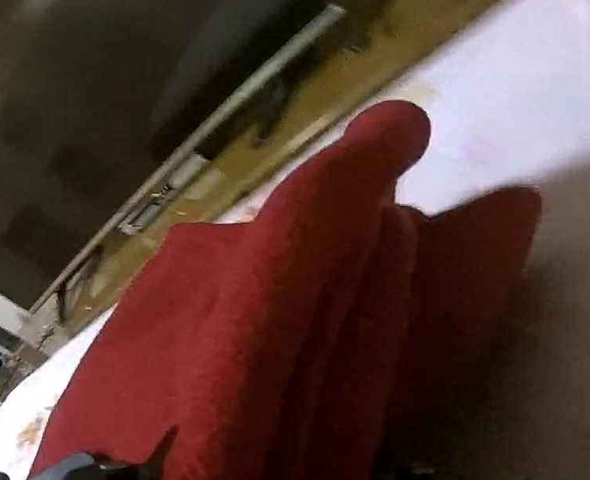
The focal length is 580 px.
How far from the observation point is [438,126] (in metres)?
0.32

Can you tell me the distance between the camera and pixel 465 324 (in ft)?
0.47

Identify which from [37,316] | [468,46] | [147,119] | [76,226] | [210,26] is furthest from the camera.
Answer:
[37,316]

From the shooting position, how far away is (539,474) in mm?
155

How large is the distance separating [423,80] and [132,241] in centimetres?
99.3

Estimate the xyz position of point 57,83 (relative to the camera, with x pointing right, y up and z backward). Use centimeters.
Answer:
(-40.9, 28.3, -96.0)

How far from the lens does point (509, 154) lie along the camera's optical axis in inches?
10.14

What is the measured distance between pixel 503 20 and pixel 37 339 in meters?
1.60

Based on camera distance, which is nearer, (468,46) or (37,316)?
(468,46)

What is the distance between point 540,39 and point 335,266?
24.3cm

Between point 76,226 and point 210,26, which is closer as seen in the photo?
point 210,26

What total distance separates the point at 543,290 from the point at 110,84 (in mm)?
896

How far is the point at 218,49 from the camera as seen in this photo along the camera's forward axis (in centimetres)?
87.6

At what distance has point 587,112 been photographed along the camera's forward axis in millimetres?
230

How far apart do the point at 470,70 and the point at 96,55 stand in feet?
2.46

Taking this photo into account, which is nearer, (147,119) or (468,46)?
(468,46)

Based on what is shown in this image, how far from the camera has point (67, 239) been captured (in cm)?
125.4

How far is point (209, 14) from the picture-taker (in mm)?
835

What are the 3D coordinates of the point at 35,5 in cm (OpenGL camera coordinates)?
(-41.2, 39.3, -85.3)

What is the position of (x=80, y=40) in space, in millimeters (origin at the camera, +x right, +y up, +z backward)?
(-345, 334, -895)

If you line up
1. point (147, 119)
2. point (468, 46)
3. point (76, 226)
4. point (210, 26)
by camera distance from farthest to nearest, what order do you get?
1. point (76, 226)
2. point (147, 119)
3. point (210, 26)
4. point (468, 46)

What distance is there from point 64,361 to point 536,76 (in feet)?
1.98

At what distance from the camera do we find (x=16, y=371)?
1641 mm
